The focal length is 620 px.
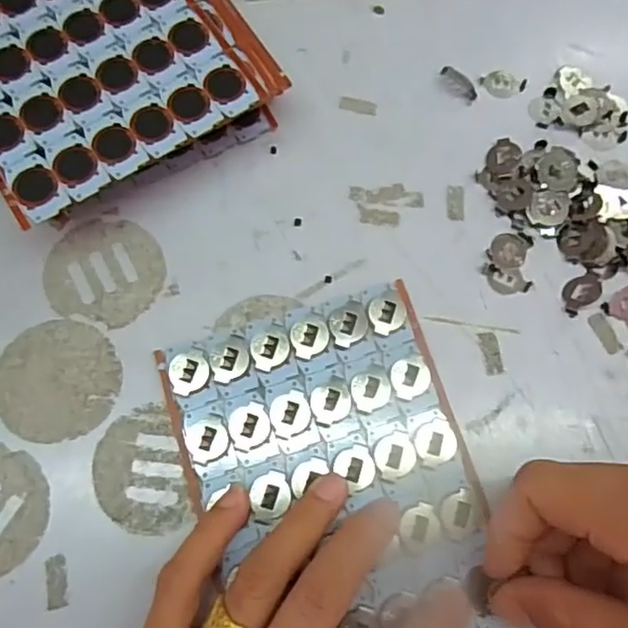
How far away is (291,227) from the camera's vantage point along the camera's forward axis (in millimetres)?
295

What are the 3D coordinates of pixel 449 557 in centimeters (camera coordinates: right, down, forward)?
(5.5, 10.0, 25.3)

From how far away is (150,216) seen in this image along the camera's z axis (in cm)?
29.2

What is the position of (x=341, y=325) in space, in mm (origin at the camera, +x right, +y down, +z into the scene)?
(12, 5, 274)

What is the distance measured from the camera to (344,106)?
12.49 inches

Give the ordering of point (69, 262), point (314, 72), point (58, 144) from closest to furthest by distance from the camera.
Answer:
point (58, 144) → point (69, 262) → point (314, 72)

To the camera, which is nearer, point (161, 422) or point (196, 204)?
point (161, 422)

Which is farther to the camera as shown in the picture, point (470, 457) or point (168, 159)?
point (168, 159)

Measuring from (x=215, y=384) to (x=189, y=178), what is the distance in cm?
10.4

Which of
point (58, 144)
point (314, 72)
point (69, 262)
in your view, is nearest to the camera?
point (58, 144)

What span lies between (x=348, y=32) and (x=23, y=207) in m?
0.193

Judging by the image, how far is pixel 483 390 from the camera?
0.275 m

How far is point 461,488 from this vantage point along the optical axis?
25.8 cm

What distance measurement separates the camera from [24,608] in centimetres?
23.7

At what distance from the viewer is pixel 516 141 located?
312mm

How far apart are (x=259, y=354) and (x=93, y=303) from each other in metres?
0.081

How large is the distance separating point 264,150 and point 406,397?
13.9 cm

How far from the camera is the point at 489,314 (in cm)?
28.6

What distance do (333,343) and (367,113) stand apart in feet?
0.410

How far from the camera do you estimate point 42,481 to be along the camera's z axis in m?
0.251

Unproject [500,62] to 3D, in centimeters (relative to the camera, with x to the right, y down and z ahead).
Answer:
(9.8, -13.2, 33.2)

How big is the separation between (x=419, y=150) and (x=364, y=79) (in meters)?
0.049
